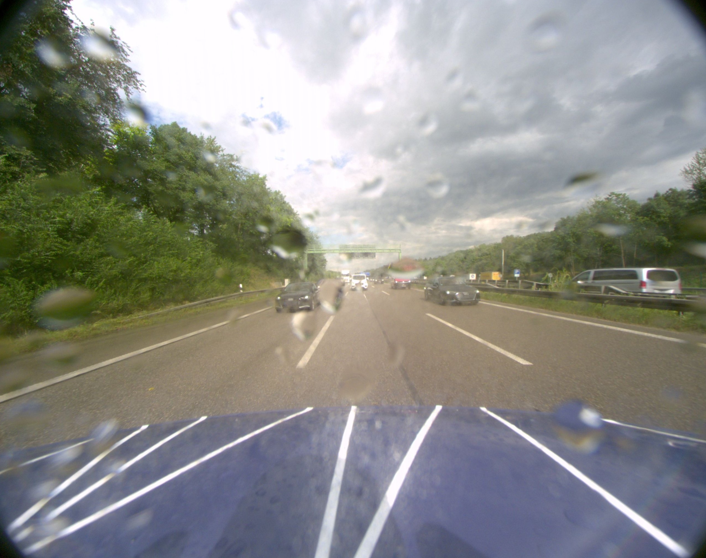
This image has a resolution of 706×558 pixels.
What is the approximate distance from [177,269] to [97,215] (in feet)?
14.9

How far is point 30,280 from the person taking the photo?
888 centimetres

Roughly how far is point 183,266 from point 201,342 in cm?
1182

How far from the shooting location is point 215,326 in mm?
9303

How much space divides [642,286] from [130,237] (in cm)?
2596

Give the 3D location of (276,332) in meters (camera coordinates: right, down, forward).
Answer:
(-2.45, 1.69, 7.94)

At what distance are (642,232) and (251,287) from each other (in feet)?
235

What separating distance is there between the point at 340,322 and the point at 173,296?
1177 centimetres

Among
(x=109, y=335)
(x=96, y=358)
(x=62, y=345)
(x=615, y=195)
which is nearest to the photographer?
(x=96, y=358)

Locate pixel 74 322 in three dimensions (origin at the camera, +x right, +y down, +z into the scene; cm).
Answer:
(-1084, 169, 978)

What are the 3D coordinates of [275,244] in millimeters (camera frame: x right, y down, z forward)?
(-12803, -5611, 40988)

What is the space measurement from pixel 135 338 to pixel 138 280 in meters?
6.94

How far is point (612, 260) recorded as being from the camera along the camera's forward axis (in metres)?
73.3

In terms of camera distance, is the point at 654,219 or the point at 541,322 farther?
the point at 654,219

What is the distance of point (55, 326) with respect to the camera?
29.8 feet

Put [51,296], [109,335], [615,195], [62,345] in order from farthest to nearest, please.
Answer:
1. [615,195]
2. [51,296]
3. [109,335]
4. [62,345]

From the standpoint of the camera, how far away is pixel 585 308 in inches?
354

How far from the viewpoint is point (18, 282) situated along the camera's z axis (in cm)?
876

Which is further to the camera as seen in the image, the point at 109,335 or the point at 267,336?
the point at 109,335

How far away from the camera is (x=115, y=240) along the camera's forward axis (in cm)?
1326

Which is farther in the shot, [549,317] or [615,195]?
[615,195]

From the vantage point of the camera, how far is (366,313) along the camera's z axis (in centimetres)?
1140

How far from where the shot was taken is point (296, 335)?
7437 mm
